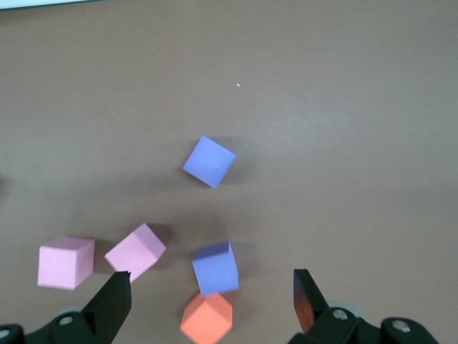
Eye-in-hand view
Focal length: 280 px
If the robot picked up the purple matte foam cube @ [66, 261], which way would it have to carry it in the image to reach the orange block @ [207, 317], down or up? down
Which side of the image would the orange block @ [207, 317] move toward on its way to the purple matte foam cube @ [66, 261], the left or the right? left
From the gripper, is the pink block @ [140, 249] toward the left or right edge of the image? left
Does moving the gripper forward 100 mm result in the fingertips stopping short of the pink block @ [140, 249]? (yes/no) yes
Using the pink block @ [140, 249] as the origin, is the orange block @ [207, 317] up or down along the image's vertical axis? down
